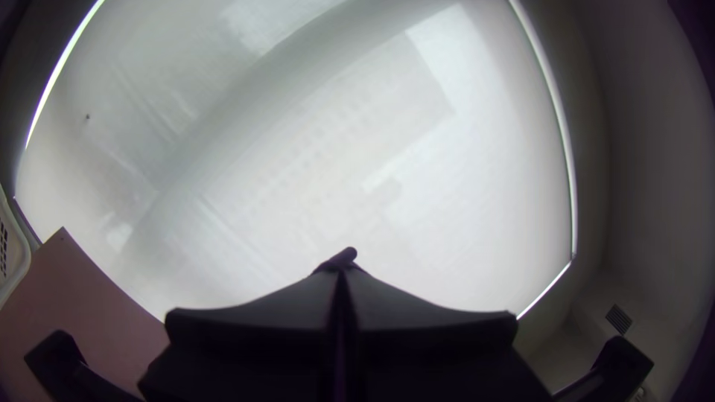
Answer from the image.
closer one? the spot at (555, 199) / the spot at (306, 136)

the spot at (306, 136)

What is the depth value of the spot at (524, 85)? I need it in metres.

0.531 meters

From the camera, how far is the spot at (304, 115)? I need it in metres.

0.479 meters

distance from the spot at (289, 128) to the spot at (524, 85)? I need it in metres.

0.655 meters

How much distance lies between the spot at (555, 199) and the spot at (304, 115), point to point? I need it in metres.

0.912 meters

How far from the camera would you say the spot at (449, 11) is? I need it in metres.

0.435 meters

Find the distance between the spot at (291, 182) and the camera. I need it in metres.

0.522 meters

